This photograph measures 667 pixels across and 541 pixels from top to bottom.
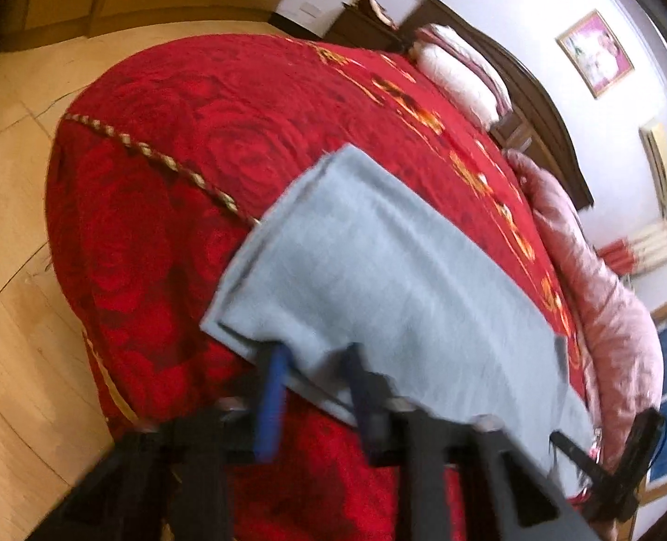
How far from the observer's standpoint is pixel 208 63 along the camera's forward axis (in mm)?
152

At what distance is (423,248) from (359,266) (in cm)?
5.3

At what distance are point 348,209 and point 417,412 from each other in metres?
0.102

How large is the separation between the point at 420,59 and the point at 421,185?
4.529ft

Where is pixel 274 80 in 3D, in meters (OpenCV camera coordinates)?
(-0.043, -0.149, 0.184)

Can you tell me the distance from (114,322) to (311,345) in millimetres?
92

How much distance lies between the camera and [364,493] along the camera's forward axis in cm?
9.5

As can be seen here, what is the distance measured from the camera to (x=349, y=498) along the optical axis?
3.64 inches

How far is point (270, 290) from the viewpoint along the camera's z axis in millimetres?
110

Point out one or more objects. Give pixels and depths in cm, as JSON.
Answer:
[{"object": "cloth", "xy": [370, 261], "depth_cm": 13.5}]

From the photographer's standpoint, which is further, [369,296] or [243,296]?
[369,296]

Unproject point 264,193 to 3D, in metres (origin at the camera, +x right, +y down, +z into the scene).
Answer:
(-0.031, -0.035, 0.123)

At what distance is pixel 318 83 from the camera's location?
224 mm

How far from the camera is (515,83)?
140.6cm

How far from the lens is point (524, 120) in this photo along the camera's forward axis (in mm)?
1527

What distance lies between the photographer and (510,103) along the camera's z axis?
119.7 centimetres

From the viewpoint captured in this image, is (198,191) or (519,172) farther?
(519,172)

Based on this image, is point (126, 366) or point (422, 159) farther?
point (422, 159)
